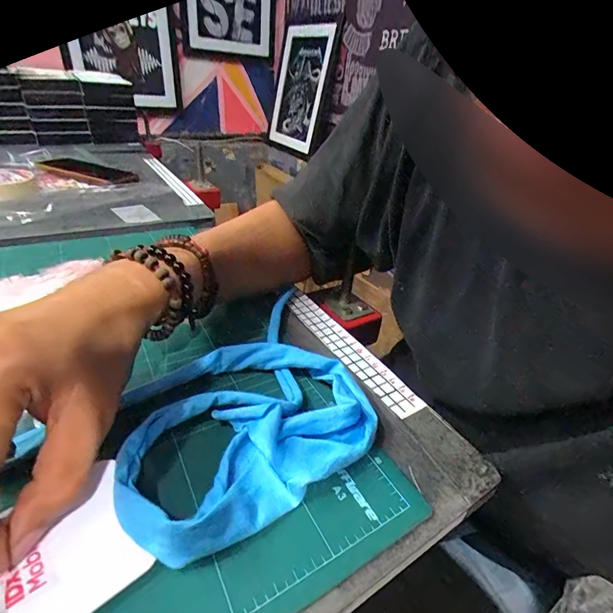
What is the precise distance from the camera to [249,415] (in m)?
0.22

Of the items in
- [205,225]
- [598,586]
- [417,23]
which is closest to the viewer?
[598,586]

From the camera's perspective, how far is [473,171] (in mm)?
1410

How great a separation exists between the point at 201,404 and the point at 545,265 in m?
1.47

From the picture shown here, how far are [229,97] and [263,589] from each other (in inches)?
78.58

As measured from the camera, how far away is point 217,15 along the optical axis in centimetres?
159.6

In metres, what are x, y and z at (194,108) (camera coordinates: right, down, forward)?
(-0.514, -0.908, 1.645)

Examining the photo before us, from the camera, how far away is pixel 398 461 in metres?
0.22

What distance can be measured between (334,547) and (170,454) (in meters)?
0.10

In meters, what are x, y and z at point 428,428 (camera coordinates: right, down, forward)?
(0.084, 0.084, 0.246)

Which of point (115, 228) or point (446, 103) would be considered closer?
point (115, 228)

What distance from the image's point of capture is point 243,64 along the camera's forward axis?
5.768 feet

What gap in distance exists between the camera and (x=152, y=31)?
4.632 feet

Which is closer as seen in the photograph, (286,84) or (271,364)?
(271,364)

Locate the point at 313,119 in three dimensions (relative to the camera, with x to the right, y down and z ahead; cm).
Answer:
(2.8, -80.5, 154.3)

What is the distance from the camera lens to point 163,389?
24.1 cm

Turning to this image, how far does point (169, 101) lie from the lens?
61.74 inches

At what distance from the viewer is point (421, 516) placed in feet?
0.63

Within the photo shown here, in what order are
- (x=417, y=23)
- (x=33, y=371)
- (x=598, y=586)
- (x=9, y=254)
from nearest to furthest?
(x=33, y=371)
(x=598, y=586)
(x=9, y=254)
(x=417, y=23)

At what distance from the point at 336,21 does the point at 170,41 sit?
67.6 centimetres

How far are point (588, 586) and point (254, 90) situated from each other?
214.2 cm

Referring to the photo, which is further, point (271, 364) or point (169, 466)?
point (271, 364)

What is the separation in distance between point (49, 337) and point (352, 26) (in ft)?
5.06
